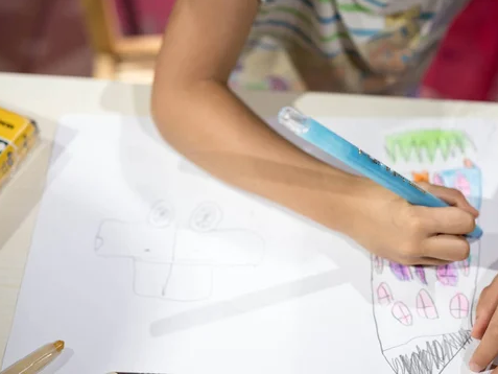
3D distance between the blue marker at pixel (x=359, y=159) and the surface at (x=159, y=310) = 168 mm
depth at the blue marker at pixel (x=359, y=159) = 563 mm
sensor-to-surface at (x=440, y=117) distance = 700 mm
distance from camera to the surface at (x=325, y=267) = 630 mm
